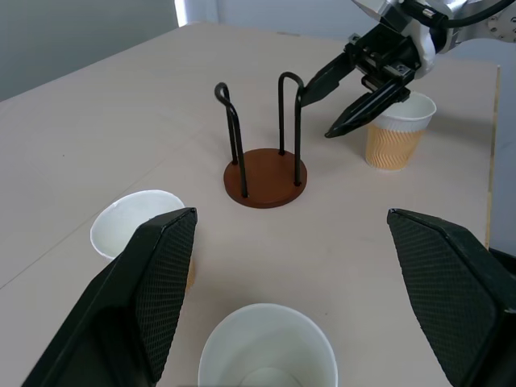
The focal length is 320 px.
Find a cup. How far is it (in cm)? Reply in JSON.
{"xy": [266, 344], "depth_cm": 22.3}
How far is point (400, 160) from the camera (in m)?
0.388
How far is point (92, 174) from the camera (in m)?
0.421
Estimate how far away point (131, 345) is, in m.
0.063
